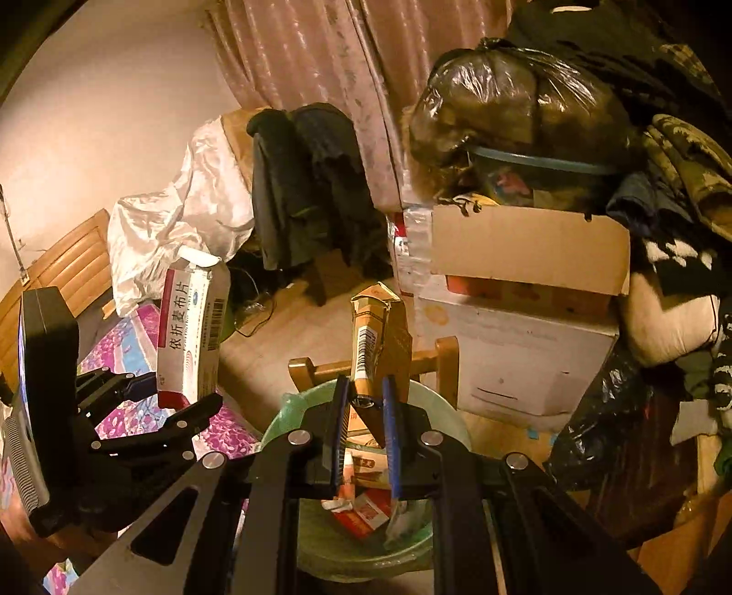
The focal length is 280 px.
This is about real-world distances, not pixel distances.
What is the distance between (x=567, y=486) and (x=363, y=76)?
1582 mm

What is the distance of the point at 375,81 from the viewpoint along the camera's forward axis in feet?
2.799

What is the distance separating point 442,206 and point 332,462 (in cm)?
51.5

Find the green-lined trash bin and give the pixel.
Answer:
(320, 549)

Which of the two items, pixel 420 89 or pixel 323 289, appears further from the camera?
pixel 323 289

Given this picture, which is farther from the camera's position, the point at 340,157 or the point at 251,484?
the point at 340,157

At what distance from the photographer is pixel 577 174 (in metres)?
0.324

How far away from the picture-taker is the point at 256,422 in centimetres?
99.8

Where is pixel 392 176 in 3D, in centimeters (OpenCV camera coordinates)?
(11.3, -56.5, 107.2)

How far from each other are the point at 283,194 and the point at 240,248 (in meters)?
0.530

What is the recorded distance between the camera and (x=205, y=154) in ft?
4.426

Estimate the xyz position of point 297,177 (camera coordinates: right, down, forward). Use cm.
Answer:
(-28.0, -55.3, 104.0)

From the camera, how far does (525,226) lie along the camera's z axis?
41.0cm

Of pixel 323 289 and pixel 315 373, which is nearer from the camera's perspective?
pixel 315 373

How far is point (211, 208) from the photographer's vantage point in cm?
131.9

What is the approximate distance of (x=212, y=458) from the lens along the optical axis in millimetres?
64

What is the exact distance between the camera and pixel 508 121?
0.297 metres

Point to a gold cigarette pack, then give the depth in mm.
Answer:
[380, 339], 141 mm

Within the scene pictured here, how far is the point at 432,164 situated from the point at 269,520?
60.5 cm
